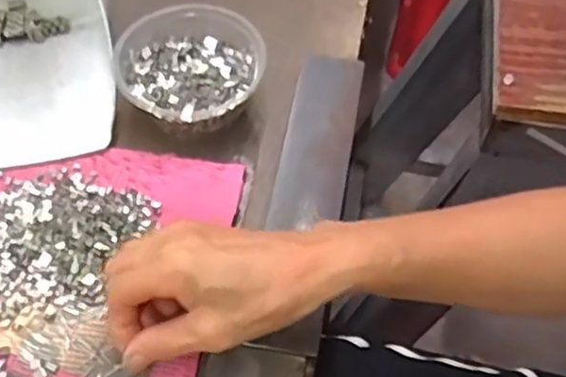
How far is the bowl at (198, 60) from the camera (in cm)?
49.5
